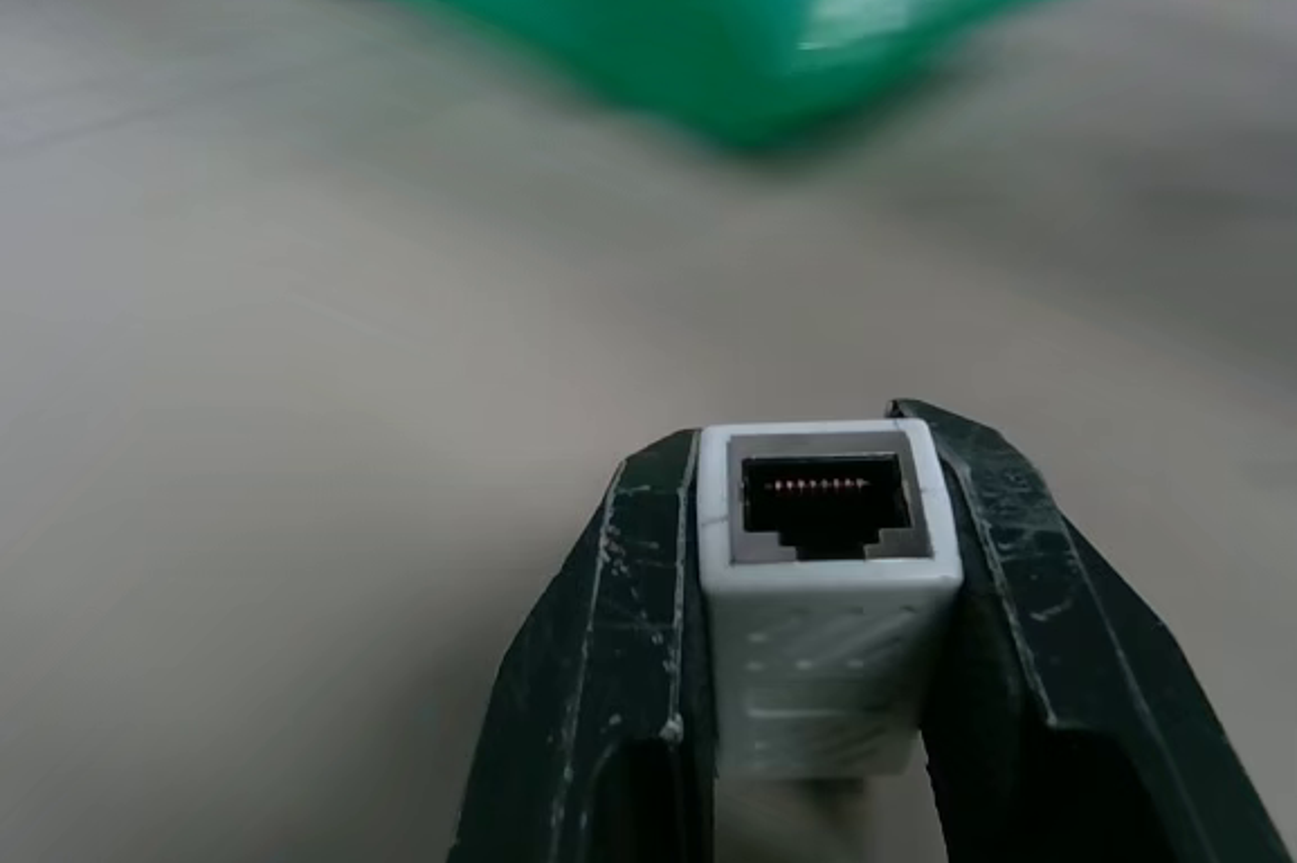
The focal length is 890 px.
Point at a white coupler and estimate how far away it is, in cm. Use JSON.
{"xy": [826, 587], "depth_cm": 6.7}
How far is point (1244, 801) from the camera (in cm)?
5.5
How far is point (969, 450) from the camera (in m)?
0.080
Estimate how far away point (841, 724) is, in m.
0.078
